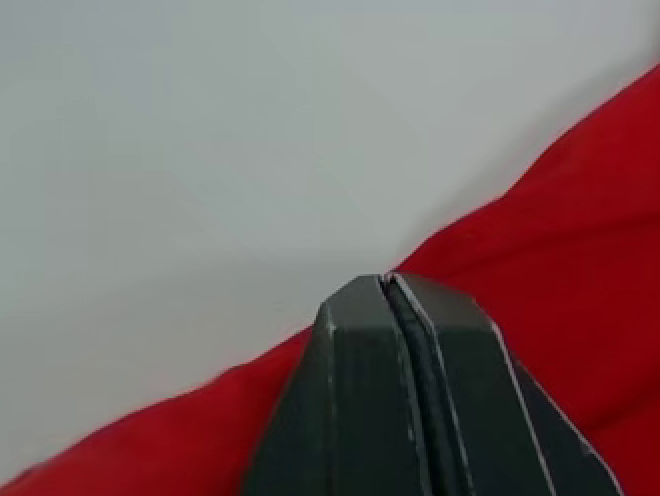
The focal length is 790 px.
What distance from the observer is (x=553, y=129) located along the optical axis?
11.1 centimetres

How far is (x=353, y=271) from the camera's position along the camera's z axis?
10.6 cm

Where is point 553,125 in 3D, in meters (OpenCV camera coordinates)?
(0.031, -0.017, 0.112)

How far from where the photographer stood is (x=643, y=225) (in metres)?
0.10

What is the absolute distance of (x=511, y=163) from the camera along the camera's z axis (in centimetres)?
11.0

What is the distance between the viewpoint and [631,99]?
11.3 centimetres

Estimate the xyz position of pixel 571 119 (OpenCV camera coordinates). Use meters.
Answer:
(0.034, -0.018, 0.112)

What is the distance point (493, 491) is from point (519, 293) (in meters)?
0.04

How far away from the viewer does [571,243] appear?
0.10 m

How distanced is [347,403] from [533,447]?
15 millimetres

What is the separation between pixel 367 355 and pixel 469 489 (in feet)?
0.05

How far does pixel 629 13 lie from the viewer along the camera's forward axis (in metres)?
0.12

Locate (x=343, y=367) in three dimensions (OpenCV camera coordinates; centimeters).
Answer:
(0.1, 1.0, 6.7)

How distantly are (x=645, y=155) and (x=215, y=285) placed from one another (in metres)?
0.06

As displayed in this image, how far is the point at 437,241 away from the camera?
10.8 centimetres

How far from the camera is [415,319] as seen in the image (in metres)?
0.07

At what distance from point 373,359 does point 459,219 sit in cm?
4.3
